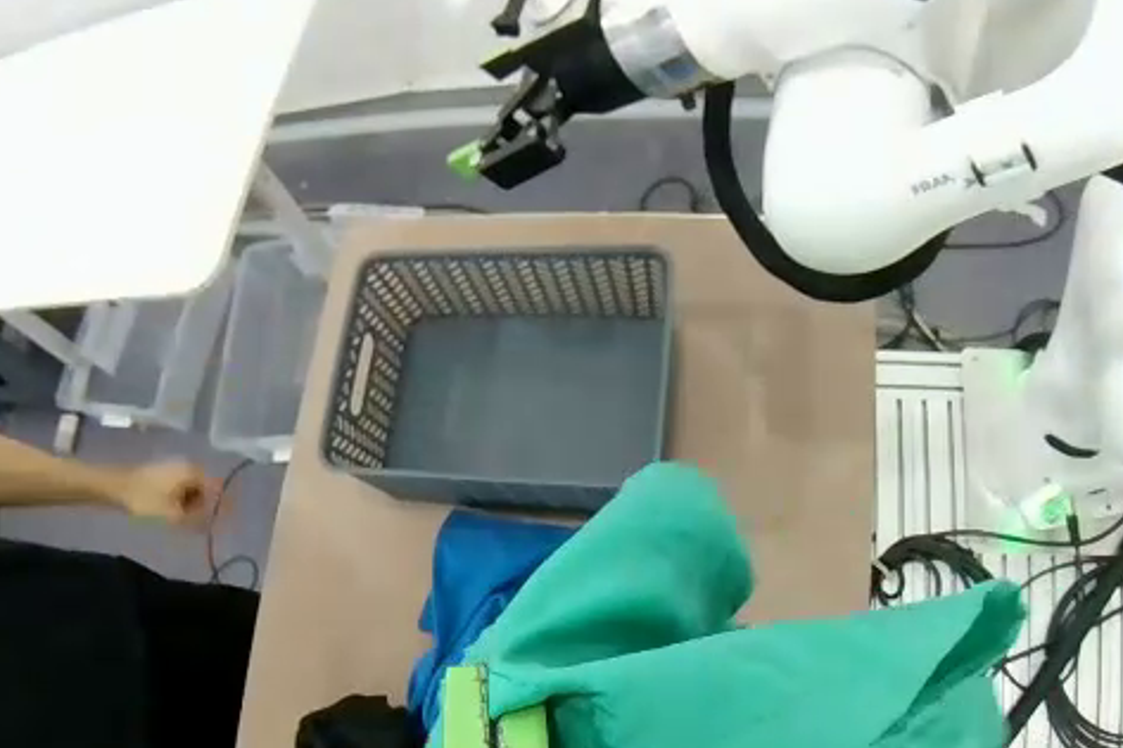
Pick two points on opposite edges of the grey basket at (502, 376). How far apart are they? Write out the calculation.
Real size ≈ 31.9 cm
Edges: (335, 378), (668, 378)
Apparent size = 668 − 335 = 333 px
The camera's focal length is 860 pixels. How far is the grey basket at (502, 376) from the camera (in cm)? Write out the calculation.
Distance = focal length × real size / apparent size = 860 × 31.9 / 333 = 82.4 cm
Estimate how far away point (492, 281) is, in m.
0.817
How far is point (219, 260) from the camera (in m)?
1.019
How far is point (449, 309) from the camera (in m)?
0.884
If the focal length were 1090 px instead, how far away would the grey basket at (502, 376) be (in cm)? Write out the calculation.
Distance = focal length × real size / apparent size = 1090 × 31.9 / 333 = 104.4 cm
